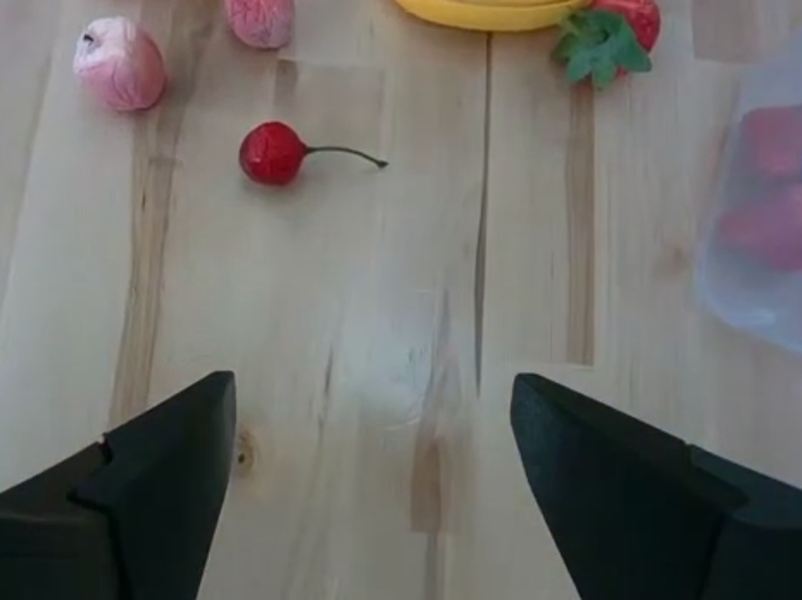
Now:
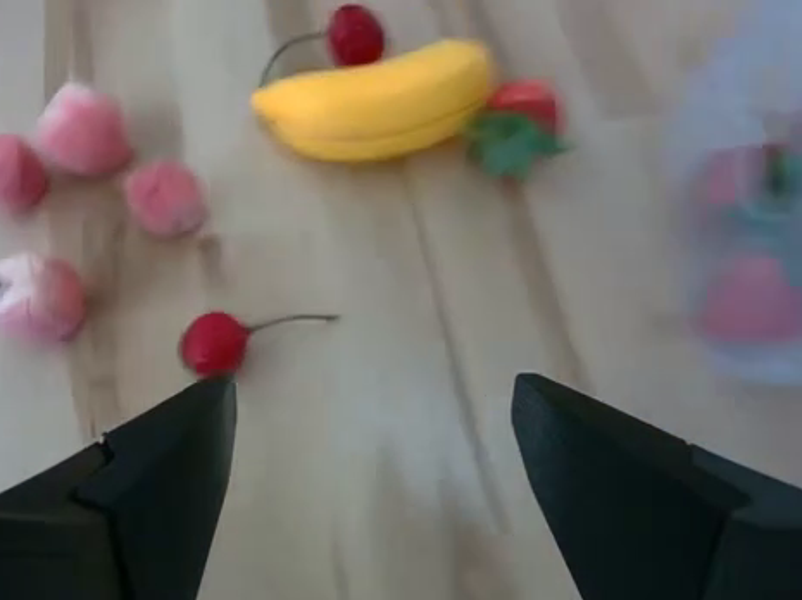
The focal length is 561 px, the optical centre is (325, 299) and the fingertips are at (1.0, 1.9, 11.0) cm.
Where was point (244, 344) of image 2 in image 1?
[300, 161]
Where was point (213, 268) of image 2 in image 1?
[286, 88]
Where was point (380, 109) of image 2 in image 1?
out of view
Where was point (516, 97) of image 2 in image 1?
[622, 2]
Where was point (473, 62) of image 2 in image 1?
out of view
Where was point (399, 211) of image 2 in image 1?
[473, 87]
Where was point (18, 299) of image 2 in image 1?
[108, 56]
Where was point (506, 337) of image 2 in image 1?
[533, 235]
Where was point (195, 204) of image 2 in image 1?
[287, 22]
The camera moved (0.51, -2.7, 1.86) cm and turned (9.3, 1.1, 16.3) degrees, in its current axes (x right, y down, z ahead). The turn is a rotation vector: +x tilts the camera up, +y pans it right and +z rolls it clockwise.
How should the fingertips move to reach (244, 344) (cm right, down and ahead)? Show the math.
Same point in image 1: (300, 161)
Lens distortion: small
Corrected for the turn = (300, 161) rotated by (-9.3, -1.1, -16.3) degrees = (266, 267)
Parallax in y = 267 - 344 = -77 px
Pixels from centre = 267 - 299 = -32 px
Depth = (focal length * move down - pixels from centre * move ahead) / parallax = (561 * (-2.7) - (-32) * 1.86) / (-77) = (-1514.7 - (-59.52)) / (-77) = -1455.18 / (-77) = 18.9 cm
Right of the camera = (x - centre x) * depth / focal length = (244 - 325) * 18.9 / 561 = -2.7 cm
Down from the camera = (y - centre y) * depth / focal length = (344 - 299) * 18.9 / 561 = 1.5 cm
From the fingertips = (right, down, depth) - fingertips = (-2.7, 1.5, 18.9) - (1.0, 1.9, 11.0) = (-3.7, -0.4, 7.9) cm
If I closed now, would that point be between the fingertips? no
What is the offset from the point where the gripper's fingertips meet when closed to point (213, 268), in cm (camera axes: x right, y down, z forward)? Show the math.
Same point in image 1: (286, 88)
Lens distortion: small
Corrected for the turn = (286, 88) rotated by (-9.3, -1.1, -16.3) degrees = (234, 205)
Parallax in y = 205 - 268 = -63 px
Pixels from centre = 205 - 299 = -94 px
Depth = (focal length * move down - pixels from centre * move ahead) / parallax = (561 * (-2.7) - (-94) * 1.86) / (-63) = (-1514.7 - (-174.84)) / (-63) = -1339.86 / (-63) = 21.3 cm
Right of the camera = (x - centre x) * depth / focal length = (213 - 325) * 21.3 / 561 = -4.3 cm
Down from the camera = (y - centre y) * depth / focal length = (268 - 299) * 21.3 / 561 = -1.2 cm
From the fingertips = (right, down, depth) - fingertips = (-4.3, -1.2, 21.3) - (1.0, 1.9, 11.0) = (-5.3, -3.1, 10.3) cm
If I closed now, would that point be between the fingertips? no
